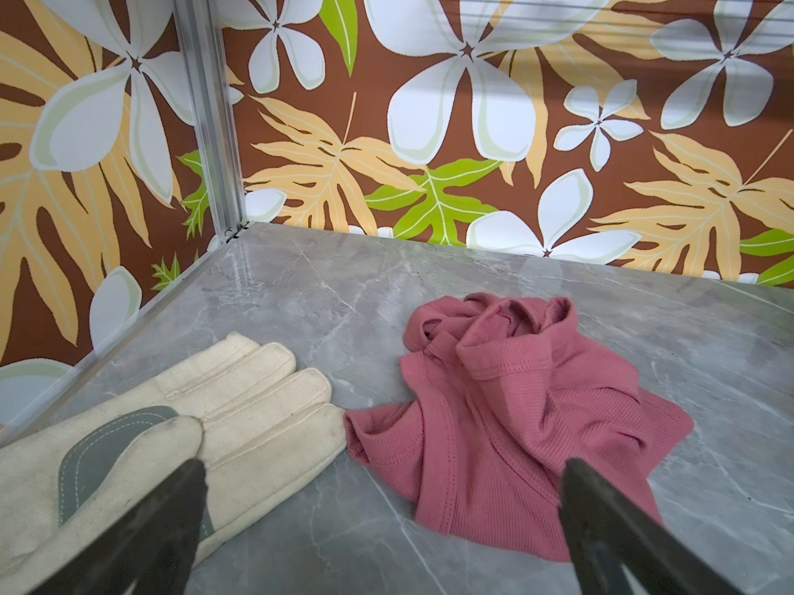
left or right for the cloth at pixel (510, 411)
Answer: right
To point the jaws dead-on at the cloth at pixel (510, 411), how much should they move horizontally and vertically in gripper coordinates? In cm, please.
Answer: right 7.2 cm, then down 6.2 cm
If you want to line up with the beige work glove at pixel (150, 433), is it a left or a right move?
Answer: left
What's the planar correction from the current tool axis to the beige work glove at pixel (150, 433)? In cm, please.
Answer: left 14.2 cm, then down 9.2 cm
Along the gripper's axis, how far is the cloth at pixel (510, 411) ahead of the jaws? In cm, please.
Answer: about 8.4 cm
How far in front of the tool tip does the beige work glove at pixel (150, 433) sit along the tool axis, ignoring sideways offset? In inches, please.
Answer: about 3.9 in
